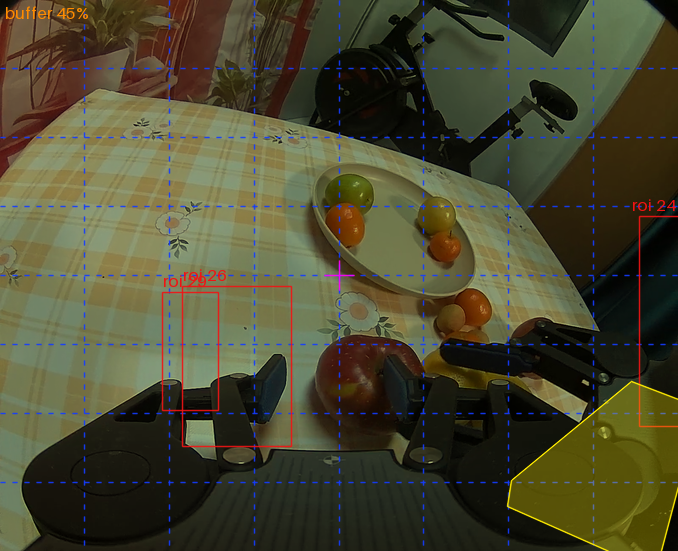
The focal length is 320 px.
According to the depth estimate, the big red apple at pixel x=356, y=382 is 6 in from the camera.
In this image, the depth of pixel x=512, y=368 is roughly 6 in.
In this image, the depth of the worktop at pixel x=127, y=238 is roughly 9 in.
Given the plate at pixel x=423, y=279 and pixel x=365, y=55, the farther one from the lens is pixel x=365, y=55.
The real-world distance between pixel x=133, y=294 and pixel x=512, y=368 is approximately 10 in.
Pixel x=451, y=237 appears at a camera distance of 13 in.
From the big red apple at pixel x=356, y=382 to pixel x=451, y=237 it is 9 in.
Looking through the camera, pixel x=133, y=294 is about 8 in away.
